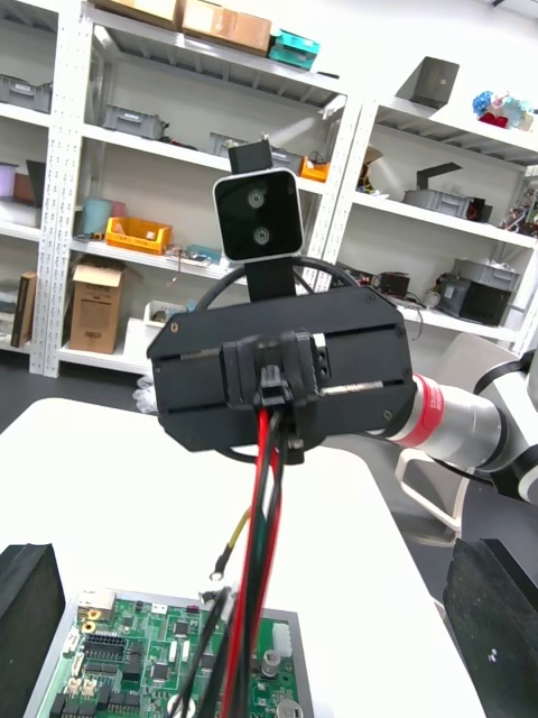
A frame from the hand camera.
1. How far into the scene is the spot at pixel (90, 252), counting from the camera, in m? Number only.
2.333
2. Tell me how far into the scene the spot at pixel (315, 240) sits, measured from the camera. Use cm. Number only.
233.2
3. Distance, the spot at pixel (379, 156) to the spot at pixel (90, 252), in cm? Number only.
165.4
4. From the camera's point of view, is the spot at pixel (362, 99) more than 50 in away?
yes
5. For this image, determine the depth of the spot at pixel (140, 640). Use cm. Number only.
33.0
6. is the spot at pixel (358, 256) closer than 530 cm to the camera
yes
